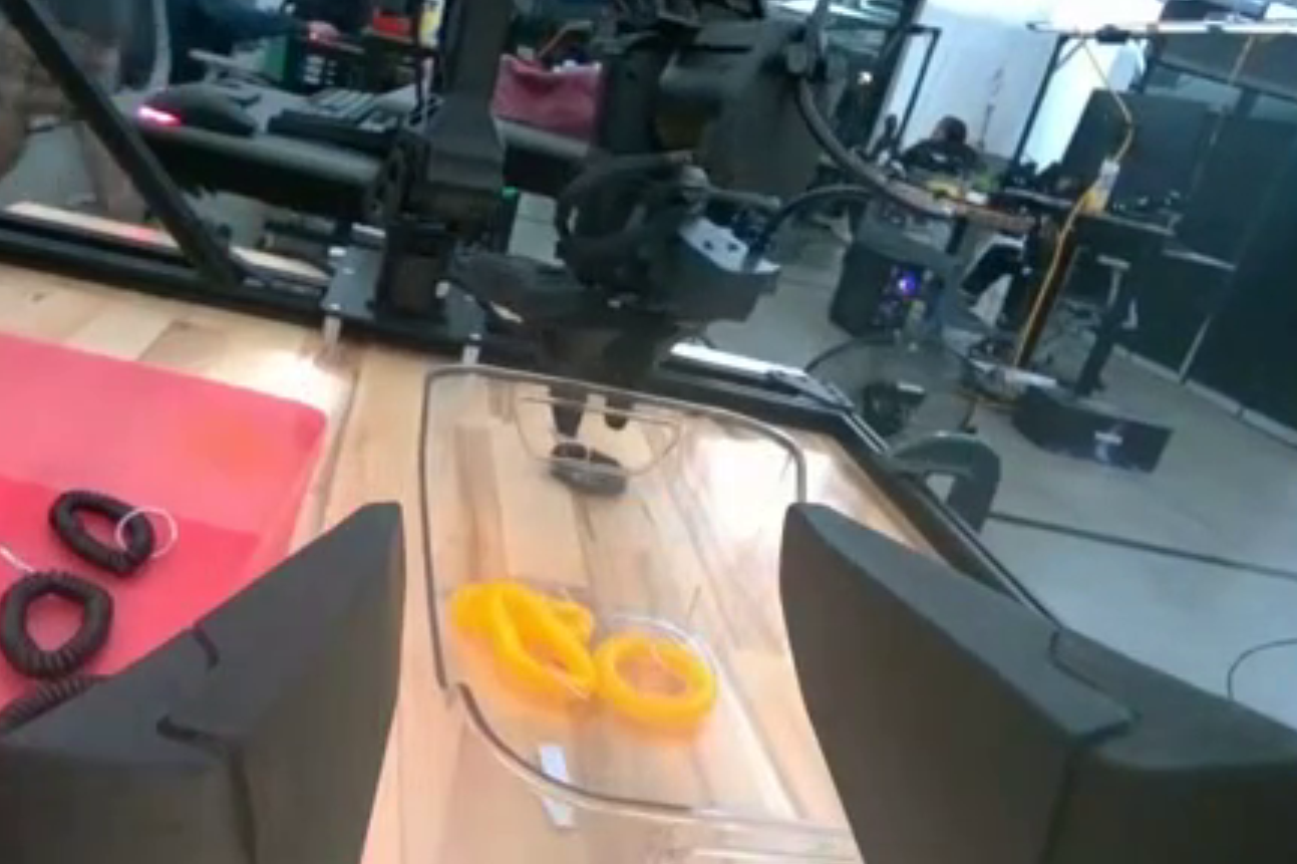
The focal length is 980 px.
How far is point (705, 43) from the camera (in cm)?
46.1
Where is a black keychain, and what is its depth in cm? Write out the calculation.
Position in the image: (118, 558)
Edges: (53, 506), (152, 555)
Apparent span = sqrt((152 - 53)^2 + (555 - 506)^2) = 110 px
Real span ≈ 4.9 cm
Depth = focal length * real span / apparent span = 980 * 4.9 / 110 = 43.7 cm
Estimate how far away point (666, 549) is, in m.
0.538
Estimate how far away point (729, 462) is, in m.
0.675
